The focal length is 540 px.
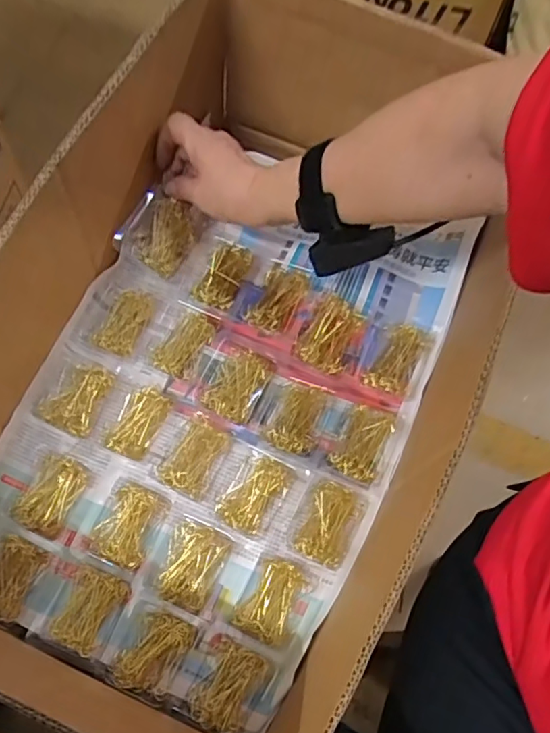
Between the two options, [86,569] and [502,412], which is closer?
[86,569]

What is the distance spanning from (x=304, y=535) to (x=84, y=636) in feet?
0.694

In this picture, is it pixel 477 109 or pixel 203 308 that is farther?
pixel 203 308

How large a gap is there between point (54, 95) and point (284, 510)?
1488 mm

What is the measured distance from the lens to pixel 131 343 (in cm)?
54.1

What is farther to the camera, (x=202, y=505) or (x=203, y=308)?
(x=203, y=308)

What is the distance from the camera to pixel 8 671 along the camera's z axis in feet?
0.967

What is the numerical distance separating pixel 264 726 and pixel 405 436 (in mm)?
298

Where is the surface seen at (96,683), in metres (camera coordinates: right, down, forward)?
(-0.147, 0.261, 0.378)

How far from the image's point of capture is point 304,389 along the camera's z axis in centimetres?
53.5

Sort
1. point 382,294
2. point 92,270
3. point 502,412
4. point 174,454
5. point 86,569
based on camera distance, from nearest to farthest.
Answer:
point 86,569 → point 174,454 → point 92,270 → point 382,294 → point 502,412

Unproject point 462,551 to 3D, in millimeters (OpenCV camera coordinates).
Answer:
(165, 171, 469)

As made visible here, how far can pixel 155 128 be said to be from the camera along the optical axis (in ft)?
1.785

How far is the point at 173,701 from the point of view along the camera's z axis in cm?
40.9

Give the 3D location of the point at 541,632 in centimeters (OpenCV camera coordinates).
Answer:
(17.8, 18.3, 34.7)

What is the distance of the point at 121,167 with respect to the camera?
515mm

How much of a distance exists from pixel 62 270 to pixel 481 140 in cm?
33.9

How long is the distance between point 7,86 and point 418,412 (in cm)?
147.8

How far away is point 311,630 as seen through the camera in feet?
1.444

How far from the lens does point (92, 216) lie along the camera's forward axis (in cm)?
51.1

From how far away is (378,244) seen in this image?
51.6 centimetres

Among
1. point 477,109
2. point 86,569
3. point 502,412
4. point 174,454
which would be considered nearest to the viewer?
point 477,109

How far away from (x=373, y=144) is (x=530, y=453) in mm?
912
